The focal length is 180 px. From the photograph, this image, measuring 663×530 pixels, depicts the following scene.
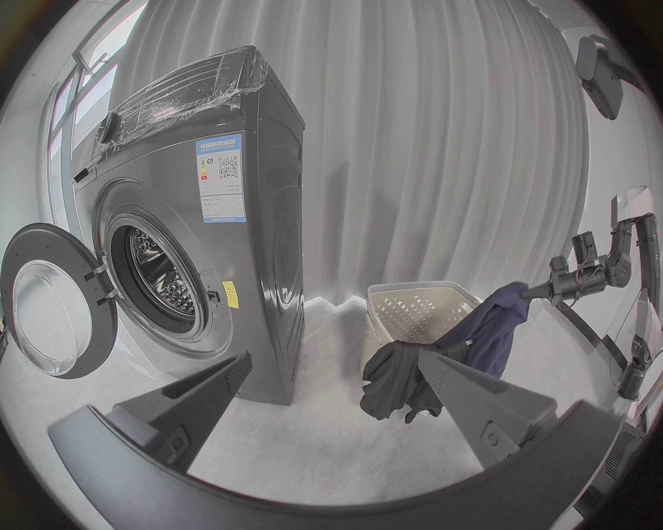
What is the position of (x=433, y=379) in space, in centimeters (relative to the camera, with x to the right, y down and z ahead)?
(5.6, 6.3, 7.9)

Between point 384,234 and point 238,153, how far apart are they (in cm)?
72.4

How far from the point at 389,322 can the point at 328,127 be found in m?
0.81

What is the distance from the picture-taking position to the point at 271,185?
0.878 feet

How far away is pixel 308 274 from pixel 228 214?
71.1cm

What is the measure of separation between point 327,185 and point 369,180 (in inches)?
7.41

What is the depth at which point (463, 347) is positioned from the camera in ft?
1.18

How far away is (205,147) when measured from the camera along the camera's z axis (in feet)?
0.55

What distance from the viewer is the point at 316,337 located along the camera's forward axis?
0.79 m

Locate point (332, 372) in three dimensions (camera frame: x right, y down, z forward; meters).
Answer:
(0.003, 0.416, 0.628)

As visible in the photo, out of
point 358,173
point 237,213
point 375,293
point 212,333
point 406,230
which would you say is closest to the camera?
point 237,213

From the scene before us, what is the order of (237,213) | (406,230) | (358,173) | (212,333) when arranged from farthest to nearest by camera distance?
(406,230) > (358,173) > (212,333) > (237,213)

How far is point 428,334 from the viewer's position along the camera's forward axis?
69.1cm

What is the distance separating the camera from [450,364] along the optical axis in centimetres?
6.9

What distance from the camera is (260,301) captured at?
27.4 centimetres

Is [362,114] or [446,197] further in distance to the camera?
[446,197]

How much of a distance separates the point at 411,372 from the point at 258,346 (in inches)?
12.92

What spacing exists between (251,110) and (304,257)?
0.70 m

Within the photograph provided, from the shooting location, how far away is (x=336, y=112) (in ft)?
1.88

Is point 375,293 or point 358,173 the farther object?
point 358,173

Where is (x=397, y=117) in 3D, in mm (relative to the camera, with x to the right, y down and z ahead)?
(264, -595, 565)

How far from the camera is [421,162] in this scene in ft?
2.17

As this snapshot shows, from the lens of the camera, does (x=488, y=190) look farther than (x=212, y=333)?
Yes
